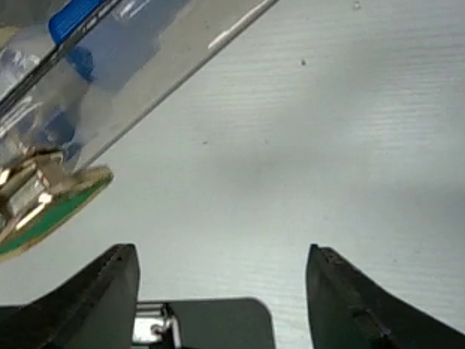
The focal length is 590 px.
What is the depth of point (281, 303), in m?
0.327
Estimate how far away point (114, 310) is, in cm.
12.3
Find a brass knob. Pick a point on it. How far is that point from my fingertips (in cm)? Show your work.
Where the fingertips would meet: pixel (219, 258), depth ~ 14.9 cm
Brass knob: pixel (33, 193), depth ~ 14.4 cm
Ahead = object depth - fingertip depth = 14.4 - 14.9 = -0.5 cm
Right of the fingertips ~ -4.5 cm
Down from the fingertips ~ -1.6 cm
Total distance = sqrt(ahead**2 + right**2 + down**2) = sqrt((-0.5)**2 + (-4.5)**2 + (-1.6)**2) = 4.8 cm
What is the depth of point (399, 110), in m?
0.295
